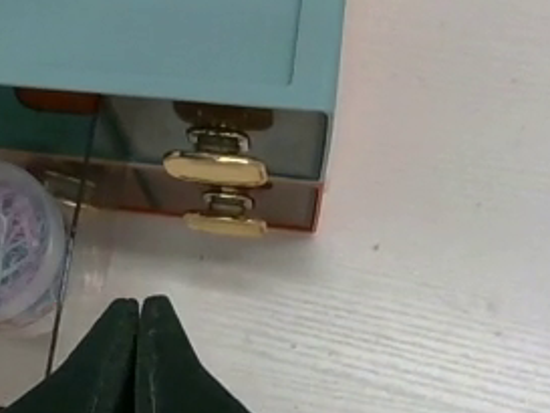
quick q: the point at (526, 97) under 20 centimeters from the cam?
No.
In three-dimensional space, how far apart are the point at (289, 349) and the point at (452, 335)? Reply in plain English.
The real-world distance between the point at (289, 349) and the point at (452, 335) is approximately 7.7 centimeters.
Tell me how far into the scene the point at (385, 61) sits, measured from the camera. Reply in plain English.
The camera sees the point at (385, 61) at a depth of 44.1 centimeters.
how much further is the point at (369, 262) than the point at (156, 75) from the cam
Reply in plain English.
Behind the point at (156, 75), at a greater camera distance, sits the point at (369, 262), by 12.9 centimeters.
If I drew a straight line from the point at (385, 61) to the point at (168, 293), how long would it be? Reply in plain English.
Between the point at (385, 61) and the point at (168, 293), the distance is 17.1 centimeters.
